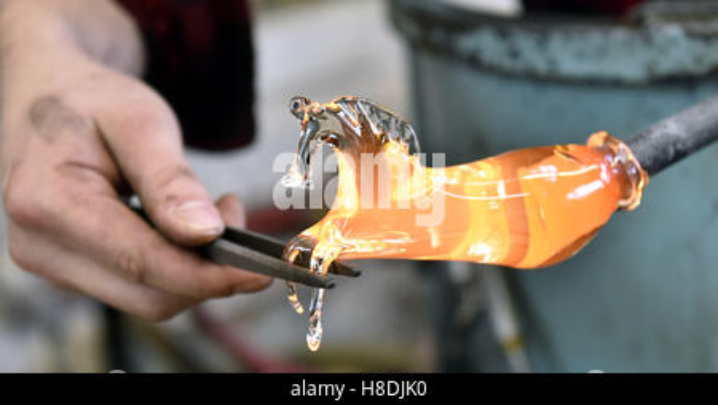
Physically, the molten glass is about 13.6 centimetres in length.
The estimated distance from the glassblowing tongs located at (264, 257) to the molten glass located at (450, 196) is 8.4 centimetres.
